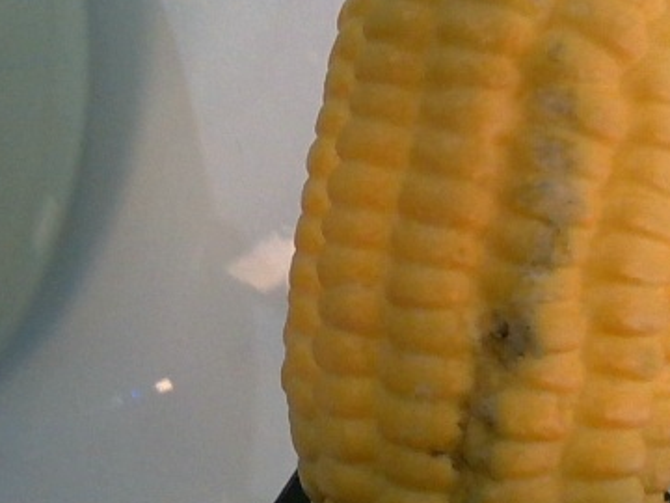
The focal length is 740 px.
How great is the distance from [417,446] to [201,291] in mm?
160

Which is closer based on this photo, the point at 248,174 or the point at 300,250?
the point at 300,250

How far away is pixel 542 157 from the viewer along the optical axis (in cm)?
6.2

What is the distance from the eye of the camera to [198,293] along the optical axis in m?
0.218

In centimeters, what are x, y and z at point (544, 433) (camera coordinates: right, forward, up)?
(1.8, 6.1, -1.5)

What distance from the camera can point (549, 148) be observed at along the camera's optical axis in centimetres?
6.2

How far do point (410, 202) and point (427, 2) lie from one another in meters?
0.019

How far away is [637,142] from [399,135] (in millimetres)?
21

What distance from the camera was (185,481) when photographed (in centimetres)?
21.8

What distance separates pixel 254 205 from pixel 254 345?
0.039 m

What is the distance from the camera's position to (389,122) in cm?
6.8

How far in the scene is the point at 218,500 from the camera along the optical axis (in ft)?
0.699

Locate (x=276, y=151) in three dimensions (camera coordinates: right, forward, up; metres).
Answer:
(-0.016, 0.209, 0.028)

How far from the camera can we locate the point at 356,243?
0.068 meters

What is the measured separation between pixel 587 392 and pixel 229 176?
0.540 feet

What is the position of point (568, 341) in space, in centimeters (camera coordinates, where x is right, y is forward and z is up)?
(2.0, 6.1, -0.8)

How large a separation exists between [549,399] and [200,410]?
169 millimetres

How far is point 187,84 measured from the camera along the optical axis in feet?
0.728

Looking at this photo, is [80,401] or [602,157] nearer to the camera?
[602,157]

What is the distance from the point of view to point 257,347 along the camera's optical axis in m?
0.210

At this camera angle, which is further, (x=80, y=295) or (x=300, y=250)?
(x=80, y=295)
